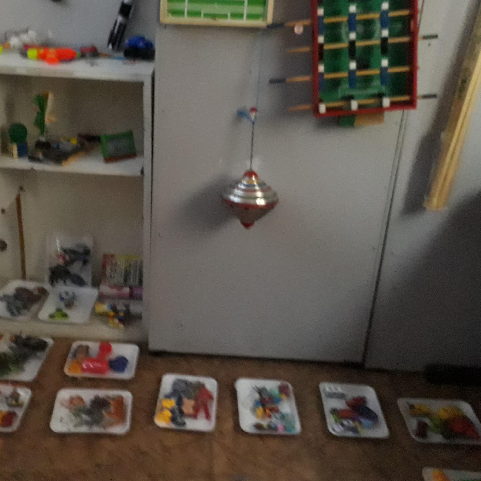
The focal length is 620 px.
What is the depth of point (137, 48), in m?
2.05
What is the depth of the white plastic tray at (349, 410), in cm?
196.7
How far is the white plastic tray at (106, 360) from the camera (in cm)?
213.5
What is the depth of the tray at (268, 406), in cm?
196.2
